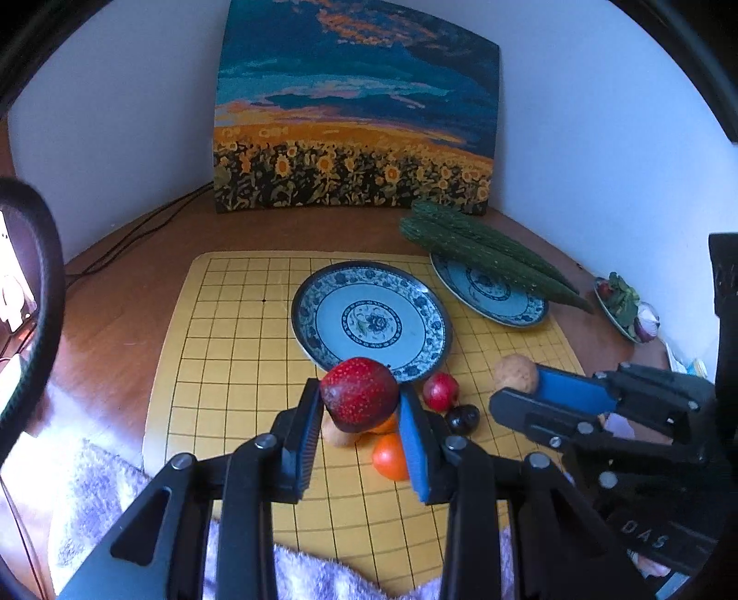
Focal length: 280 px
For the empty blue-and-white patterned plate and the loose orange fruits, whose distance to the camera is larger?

The empty blue-and-white patterned plate.

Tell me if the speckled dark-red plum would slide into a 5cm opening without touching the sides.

Yes.

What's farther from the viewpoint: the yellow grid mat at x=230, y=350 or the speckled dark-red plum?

The yellow grid mat.

